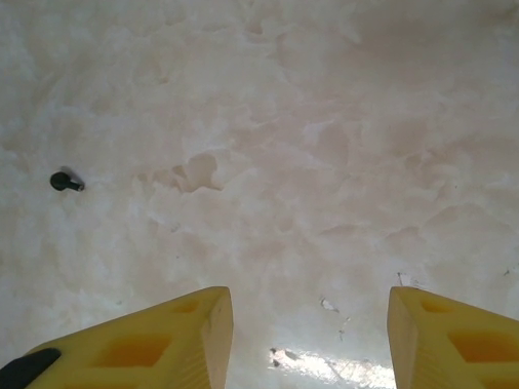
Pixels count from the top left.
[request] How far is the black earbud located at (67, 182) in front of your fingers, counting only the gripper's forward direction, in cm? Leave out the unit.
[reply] 22.6
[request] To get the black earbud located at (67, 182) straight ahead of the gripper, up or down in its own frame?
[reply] down
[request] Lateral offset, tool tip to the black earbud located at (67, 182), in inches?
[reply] 8.0 left
